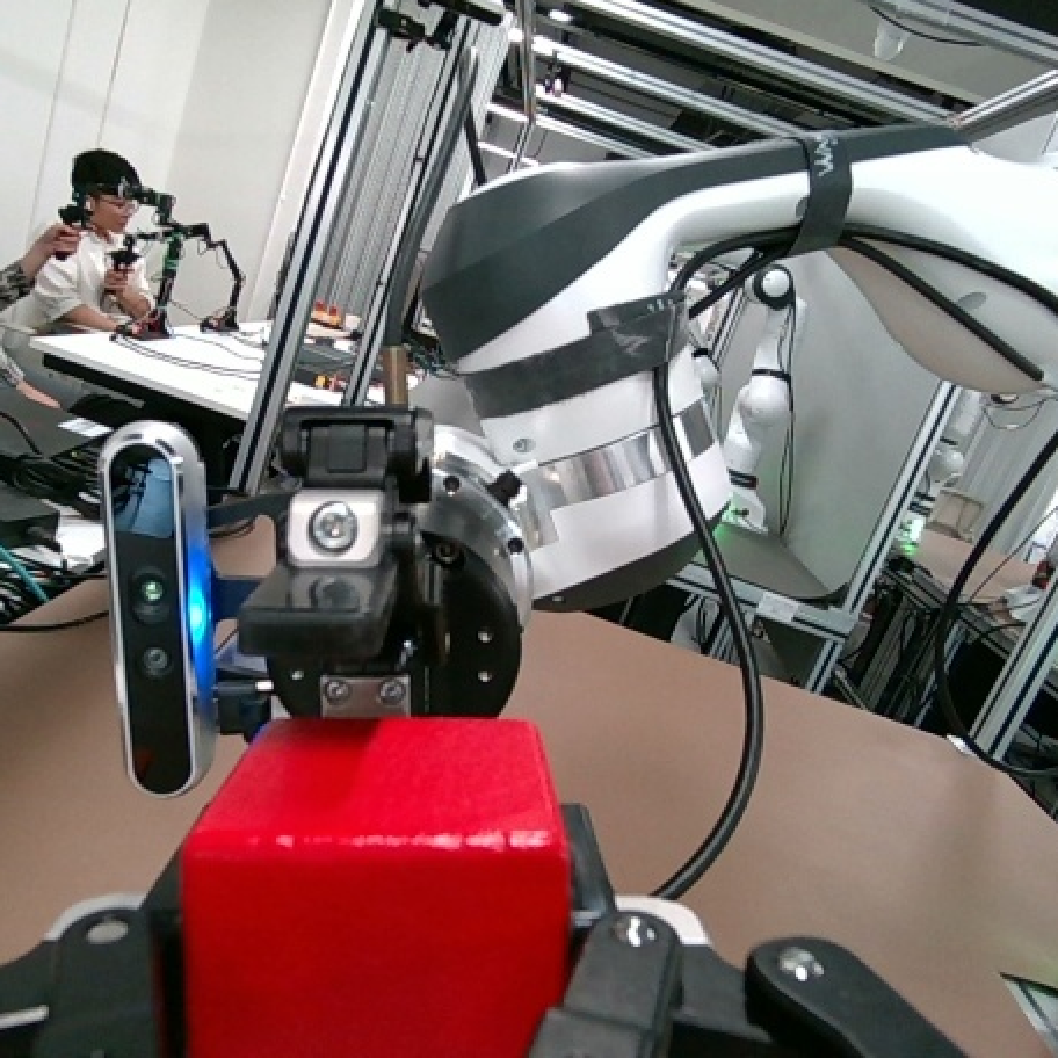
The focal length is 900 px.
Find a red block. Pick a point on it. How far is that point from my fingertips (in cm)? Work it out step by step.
Where the fingertips would meet: pixel (393, 851), depth ≈ 16.4 cm
Red block: pixel (379, 873), depth ≈ 10.9 cm
Forward = object depth - fingertip depth = 10.9 - 16.4 = -5.5 cm
Right of the fingertips ≈ 0.2 cm
Down from the fingertips ≈ -1.8 cm
Total distance = √(forward² + right² + down²) = √((-5.5)² + 0.2² + (-1.8)²) = 5.8 cm
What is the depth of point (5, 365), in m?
2.299
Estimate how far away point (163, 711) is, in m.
0.237
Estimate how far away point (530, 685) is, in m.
1.071
